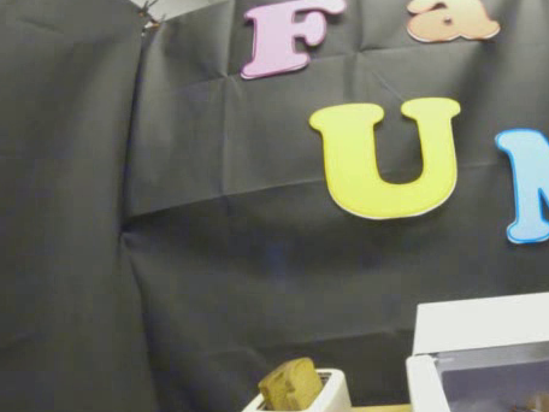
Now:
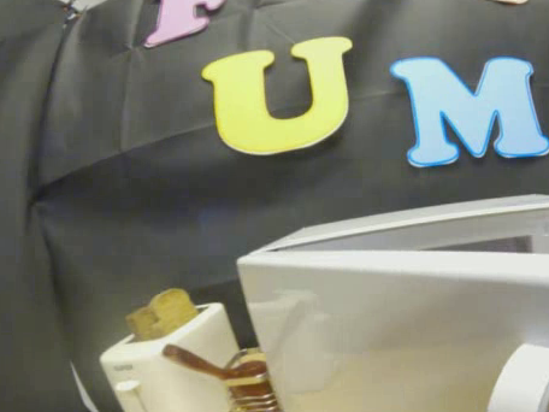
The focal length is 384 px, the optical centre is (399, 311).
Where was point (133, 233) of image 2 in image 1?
[234, 282]
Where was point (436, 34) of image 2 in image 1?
[535, 102]
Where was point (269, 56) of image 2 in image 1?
[378, 111]
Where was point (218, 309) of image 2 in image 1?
[340, 376]
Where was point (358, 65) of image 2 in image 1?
[464, 130]
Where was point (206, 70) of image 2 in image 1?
[313, 118]
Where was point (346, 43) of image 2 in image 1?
[454, 107]
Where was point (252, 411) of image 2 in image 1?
out of view
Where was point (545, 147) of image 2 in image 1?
out of view
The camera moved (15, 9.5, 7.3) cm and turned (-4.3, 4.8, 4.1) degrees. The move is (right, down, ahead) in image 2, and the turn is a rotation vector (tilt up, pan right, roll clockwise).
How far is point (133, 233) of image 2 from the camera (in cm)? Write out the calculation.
Same point in image 1: (234, 282)
Lens distortion: too large to triangulate
Depth ≈ 68.8 cm
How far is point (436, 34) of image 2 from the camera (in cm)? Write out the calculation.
Same point in image 1: (535, 102)
Lens distortion: too large to triangulate
Depth ≈ 72.2 cm
